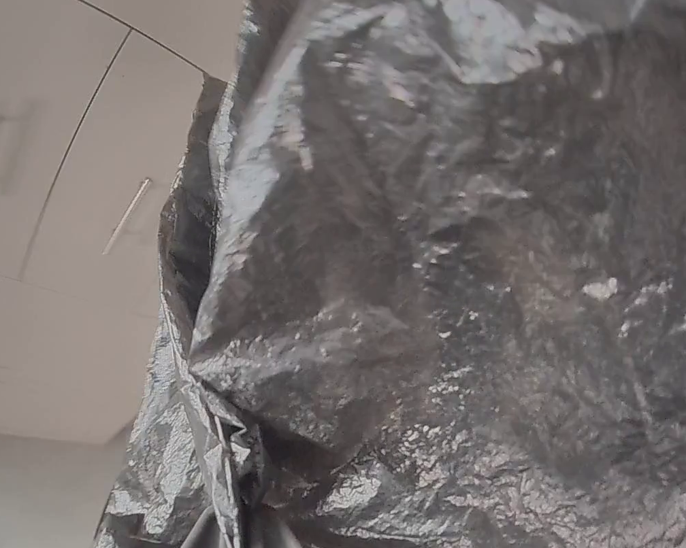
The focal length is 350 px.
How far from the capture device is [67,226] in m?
0.416

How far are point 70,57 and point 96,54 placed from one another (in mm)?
30

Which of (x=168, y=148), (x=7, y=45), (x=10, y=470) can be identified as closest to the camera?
(x=7, y=45)

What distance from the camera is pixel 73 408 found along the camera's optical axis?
768 mm

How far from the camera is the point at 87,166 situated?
0.376m

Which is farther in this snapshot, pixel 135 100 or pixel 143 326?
pixel 143 326

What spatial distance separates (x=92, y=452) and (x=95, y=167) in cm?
111.2

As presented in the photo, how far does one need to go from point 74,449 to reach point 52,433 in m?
0.113

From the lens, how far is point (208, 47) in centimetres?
35.4

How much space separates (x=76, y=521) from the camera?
0.735 m

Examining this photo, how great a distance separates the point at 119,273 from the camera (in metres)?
0.525

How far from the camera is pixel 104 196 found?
16.47 inches

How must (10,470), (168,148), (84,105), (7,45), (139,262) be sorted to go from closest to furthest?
1. (7,45)
2. (84,105)
3. (168,148)
4. (139,262)
5. (10,470)

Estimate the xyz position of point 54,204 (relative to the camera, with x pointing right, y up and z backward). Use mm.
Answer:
(-395, 113, -386)

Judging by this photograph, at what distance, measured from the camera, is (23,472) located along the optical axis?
687mm

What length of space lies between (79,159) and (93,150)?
0.078 ft

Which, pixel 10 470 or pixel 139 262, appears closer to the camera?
pixel 139 262

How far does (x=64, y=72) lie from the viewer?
288 millimetres

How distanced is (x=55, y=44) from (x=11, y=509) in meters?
1.220

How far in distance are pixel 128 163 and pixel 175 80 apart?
12.9 cm

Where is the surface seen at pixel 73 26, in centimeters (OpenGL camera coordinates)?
(-25.8, 27.9, -26.2)

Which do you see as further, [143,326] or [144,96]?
[143,326]

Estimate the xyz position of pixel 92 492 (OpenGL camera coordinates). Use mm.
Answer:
(-811, -747, -843)
